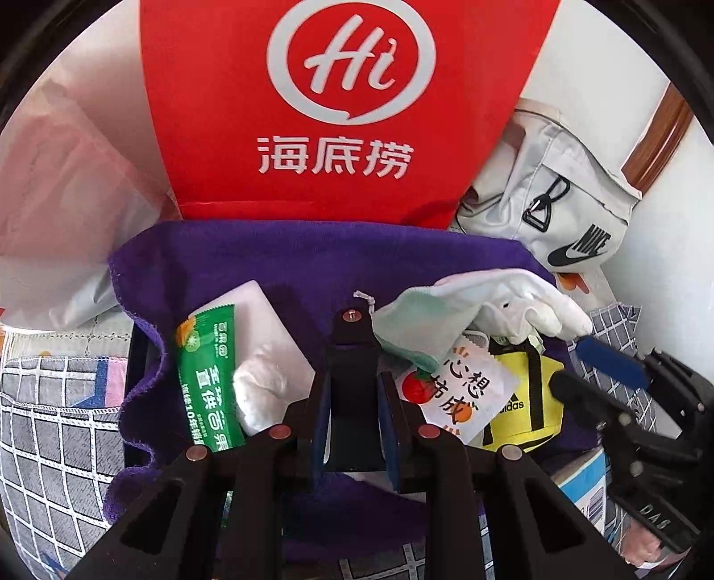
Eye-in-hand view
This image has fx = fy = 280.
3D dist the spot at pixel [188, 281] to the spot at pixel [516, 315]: 8.8 inches.
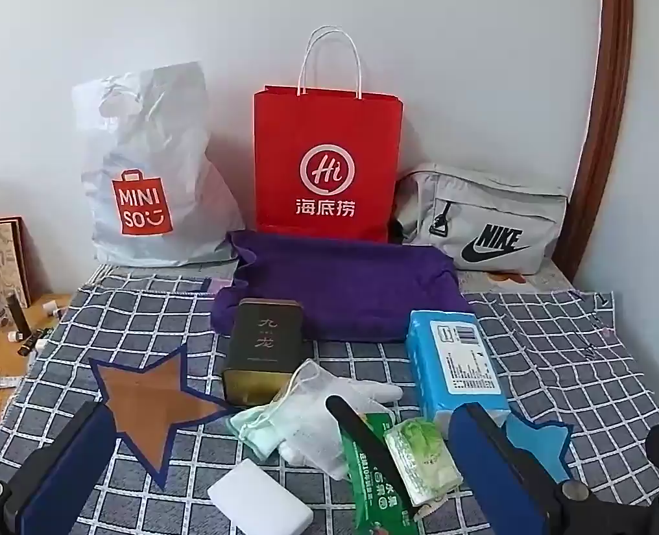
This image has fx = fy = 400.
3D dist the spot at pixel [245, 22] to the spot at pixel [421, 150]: 15.9 inches.
